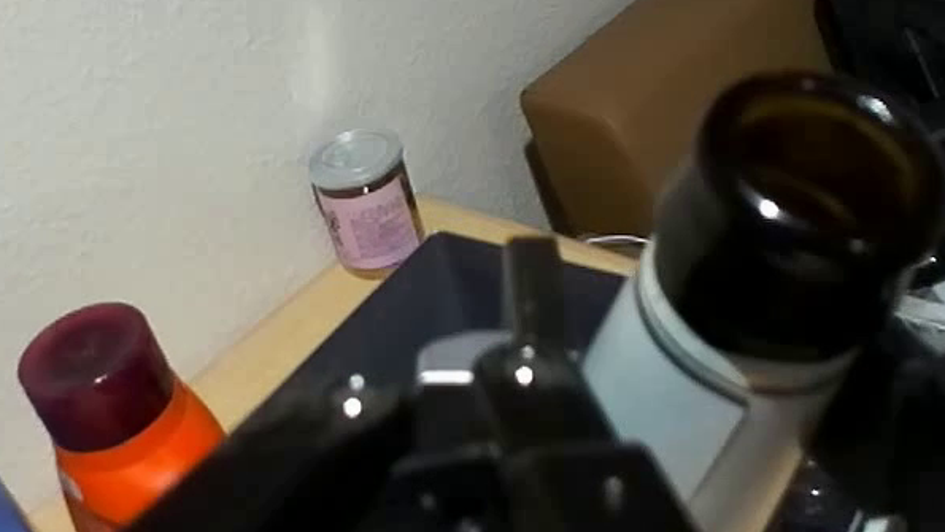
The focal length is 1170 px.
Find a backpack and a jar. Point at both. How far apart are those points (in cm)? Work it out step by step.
Backpack: at (941, 26), depth ~ 117.4 cm
Jar: at (362, 189), depth ~ 102.2 cm
Difference in the image plane ~ 59.4 cm
Depth difference = 117.4 - 102.2 = 15.2 cm
Straight-line distance = sqrt(difference in the image plane**2 + depth difference**2) = sqrt(59.4**2 + 15.2**2) = 61.3 cm
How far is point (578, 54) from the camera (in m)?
1.198
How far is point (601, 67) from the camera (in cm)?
116.4
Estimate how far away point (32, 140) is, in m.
0.867
